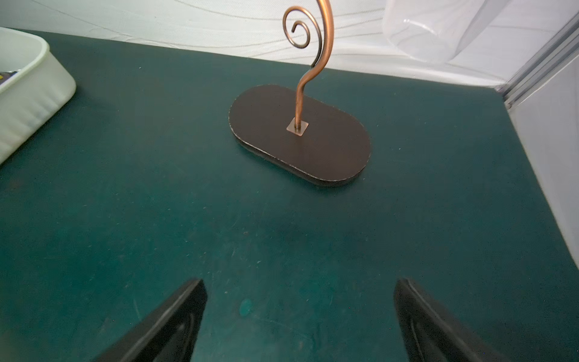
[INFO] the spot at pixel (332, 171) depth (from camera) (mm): 280
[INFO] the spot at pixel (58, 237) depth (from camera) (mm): 246
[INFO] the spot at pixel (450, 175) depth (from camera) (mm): 304
